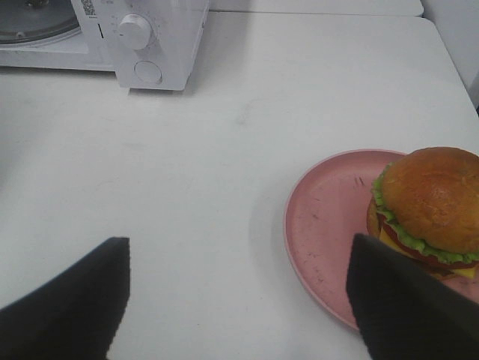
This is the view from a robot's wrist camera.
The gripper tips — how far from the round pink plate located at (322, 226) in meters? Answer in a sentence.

That's about 0.287 meters.

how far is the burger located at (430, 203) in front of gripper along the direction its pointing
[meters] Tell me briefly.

Approx. 0.173 meters.

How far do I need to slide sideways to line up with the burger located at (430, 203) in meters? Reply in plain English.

0.160 meters to the right to line up with the burger located at (430, 203).

